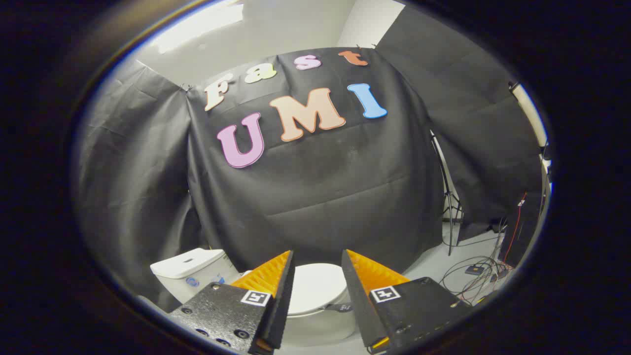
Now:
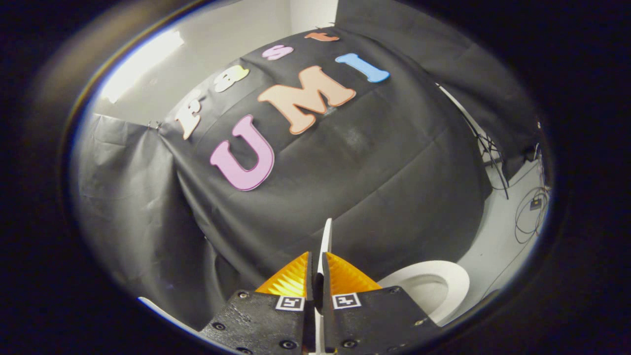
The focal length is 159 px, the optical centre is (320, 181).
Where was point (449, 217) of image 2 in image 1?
[377, 243]
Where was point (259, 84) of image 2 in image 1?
[278, 88]
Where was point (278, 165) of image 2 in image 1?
[264, 158]
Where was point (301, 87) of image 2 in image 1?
[306, 104]
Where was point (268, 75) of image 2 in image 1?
[288, 83]
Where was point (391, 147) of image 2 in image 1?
[348, 172]
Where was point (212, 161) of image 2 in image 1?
[218, 136]
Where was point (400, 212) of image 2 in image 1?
[332, 222]
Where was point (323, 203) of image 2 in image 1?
[283, 197]
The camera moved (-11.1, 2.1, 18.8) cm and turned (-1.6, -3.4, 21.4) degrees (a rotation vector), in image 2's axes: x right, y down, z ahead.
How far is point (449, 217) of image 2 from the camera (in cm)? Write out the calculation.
Match in image 1: (377, 243)
Lens distortion: too large to triangulate
Depth by eye ≈ 46.8 cm
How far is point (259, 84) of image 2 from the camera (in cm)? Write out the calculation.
Match in image 1: (278, 88)
Lens distortion: too large to triangulate
Depth by eye ≈ 62.1 cm
